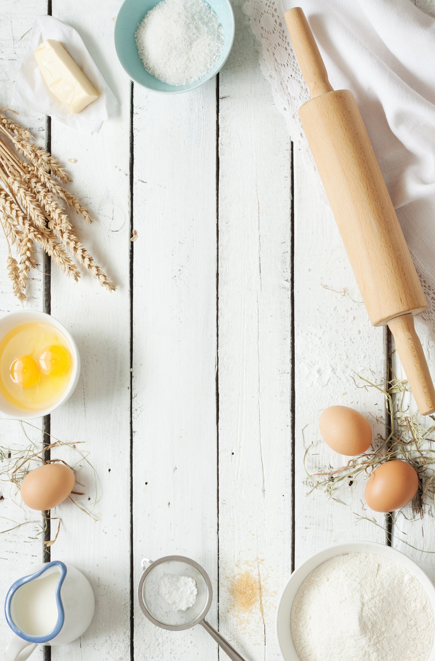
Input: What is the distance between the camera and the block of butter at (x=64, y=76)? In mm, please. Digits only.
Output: 718
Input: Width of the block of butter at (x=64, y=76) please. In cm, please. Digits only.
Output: 3.9
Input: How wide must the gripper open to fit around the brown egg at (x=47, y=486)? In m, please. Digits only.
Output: 0.044
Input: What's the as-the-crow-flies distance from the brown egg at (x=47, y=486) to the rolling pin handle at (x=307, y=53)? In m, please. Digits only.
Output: 0.512
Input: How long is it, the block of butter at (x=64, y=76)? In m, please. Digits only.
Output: 0.084
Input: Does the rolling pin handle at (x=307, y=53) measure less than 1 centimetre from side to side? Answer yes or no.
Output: No
